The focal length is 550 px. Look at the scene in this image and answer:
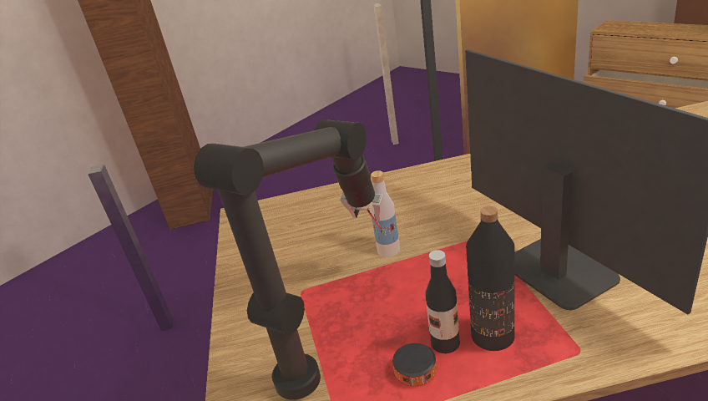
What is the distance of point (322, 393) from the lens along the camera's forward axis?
1.083m

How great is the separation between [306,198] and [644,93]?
1496 mm

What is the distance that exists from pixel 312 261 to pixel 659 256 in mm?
808

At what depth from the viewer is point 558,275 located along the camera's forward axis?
48.36 inches

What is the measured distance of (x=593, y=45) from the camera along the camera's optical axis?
7.743ft

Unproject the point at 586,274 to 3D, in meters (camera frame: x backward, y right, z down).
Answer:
(-1.236, 0.524, 0.166)

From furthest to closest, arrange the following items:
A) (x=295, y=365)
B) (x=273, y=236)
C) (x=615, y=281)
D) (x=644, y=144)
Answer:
(x=273, y=236) → (x=615, y=281) → (x=295, y=365) → (x=644, y=144)

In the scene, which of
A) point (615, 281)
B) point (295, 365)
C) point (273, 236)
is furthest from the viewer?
point (273, 236)

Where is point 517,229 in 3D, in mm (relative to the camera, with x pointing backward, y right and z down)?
(-1433, 426, 75)

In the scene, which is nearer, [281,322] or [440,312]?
[281,322]

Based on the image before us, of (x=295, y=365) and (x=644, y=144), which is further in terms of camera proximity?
(x=295, y=365)

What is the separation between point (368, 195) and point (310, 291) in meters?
0.324

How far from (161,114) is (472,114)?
6.070ft

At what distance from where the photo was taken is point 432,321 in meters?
1.084

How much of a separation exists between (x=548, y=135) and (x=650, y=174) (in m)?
0.231

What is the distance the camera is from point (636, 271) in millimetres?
1054

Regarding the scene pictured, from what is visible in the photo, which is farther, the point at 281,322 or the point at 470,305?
the point at 470,305

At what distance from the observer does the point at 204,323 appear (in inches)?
91.52

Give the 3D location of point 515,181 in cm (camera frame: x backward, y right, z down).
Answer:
(-128.1, 37.7, -4.4)

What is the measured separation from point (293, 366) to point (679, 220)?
2.415 feet

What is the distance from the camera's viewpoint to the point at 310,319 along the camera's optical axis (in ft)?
4.150

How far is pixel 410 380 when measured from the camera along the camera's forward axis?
1051 mm

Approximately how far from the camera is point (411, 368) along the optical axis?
41.54 inches
